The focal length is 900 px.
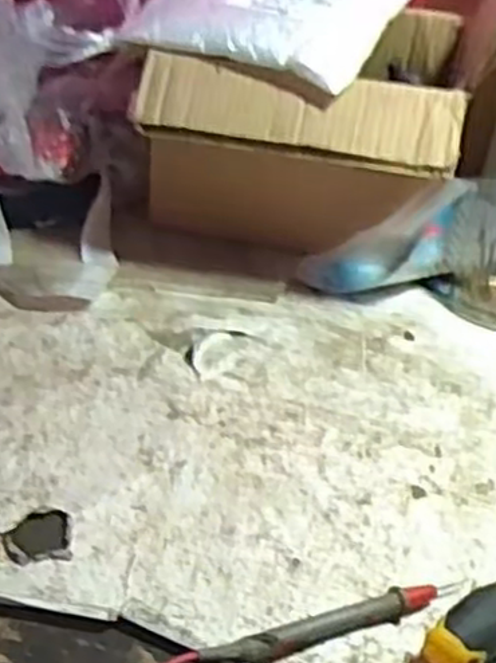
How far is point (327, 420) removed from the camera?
0.561 m

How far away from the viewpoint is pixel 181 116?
60.7 cm

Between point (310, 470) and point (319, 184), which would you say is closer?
point (310, 470)

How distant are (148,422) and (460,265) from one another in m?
0.267

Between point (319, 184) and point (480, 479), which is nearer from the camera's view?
point (480, 479)

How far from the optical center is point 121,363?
1.910ft

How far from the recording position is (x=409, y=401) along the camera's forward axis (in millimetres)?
581

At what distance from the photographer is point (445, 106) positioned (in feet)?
1.988

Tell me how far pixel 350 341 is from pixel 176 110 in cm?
19.0

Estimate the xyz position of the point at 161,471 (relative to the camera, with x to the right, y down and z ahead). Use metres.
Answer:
(-0.049, 0.079, 0.502)

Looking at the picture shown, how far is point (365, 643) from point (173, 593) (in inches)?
3.75

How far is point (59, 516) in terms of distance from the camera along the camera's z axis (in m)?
0.466

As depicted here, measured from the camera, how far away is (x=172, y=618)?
0.420m

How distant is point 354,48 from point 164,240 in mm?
208

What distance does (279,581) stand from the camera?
44.9cm

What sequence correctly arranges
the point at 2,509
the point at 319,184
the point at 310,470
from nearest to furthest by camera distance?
the point at 2,509 < the point at 310,470 < the point at 319,184

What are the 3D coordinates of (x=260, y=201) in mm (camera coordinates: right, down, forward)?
(8, -98, 717)

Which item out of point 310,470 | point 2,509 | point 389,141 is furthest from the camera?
point 389,141

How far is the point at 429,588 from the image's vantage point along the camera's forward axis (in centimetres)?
44.7

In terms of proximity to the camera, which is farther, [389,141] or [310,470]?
[389,141]

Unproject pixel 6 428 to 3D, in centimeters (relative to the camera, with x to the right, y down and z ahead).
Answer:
(-14.3, 5.7, 52.1)

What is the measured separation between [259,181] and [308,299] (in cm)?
10.6

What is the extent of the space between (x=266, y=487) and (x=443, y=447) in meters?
0.116
